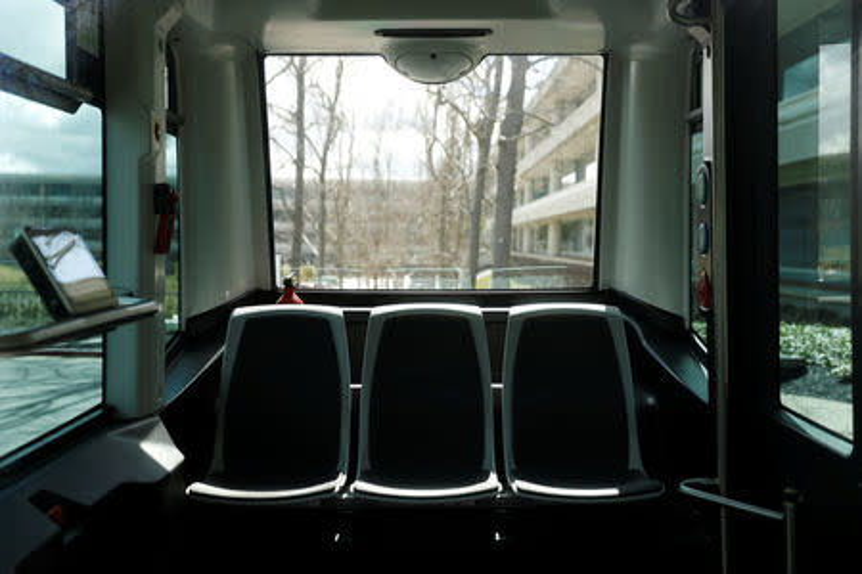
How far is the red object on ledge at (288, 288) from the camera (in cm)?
359.2
